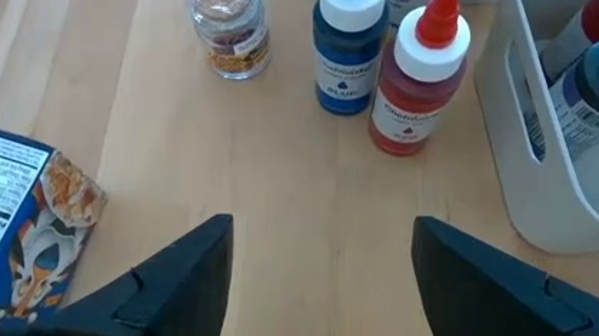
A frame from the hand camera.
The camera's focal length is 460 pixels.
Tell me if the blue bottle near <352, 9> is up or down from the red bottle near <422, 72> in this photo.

Up

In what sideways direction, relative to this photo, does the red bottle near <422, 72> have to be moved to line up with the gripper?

Left

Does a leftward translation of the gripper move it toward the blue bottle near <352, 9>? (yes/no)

No

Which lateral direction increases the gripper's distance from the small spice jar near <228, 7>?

Right

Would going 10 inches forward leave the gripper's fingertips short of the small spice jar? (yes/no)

No

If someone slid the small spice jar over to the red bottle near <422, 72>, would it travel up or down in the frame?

Down

